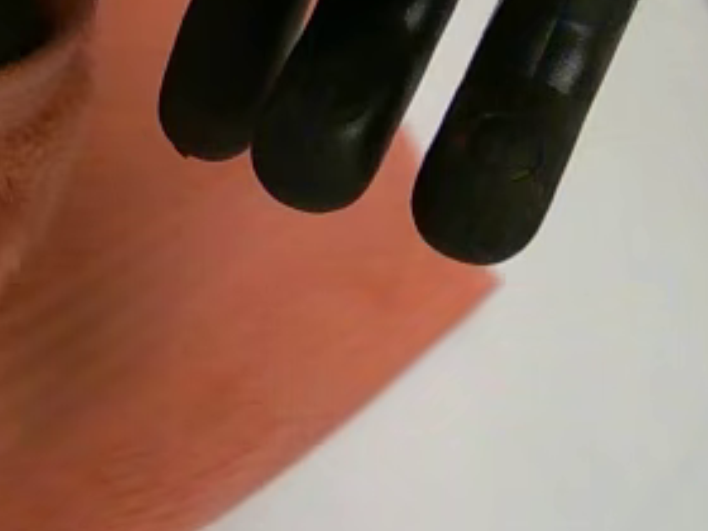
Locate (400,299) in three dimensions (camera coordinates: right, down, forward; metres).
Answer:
(0.013, 0.010, 0.315)

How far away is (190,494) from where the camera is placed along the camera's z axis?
228 mm

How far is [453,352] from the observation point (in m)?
0.330

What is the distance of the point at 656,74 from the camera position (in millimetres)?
561

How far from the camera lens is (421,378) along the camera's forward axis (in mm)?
312

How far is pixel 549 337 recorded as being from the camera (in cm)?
38.6

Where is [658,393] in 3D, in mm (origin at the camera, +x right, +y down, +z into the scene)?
(126, 54, 450)

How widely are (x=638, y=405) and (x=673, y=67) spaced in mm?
237

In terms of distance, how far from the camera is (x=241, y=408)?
0.248 m

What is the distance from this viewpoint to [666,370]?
46.5 cm

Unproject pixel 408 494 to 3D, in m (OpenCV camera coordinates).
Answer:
(0.015, 0.065, 0.292)

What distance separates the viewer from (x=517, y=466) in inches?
13.52

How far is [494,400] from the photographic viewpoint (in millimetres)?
342

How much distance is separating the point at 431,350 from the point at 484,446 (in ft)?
0.119

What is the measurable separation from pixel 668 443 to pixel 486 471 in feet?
0.488

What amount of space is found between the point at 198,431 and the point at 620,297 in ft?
0.854
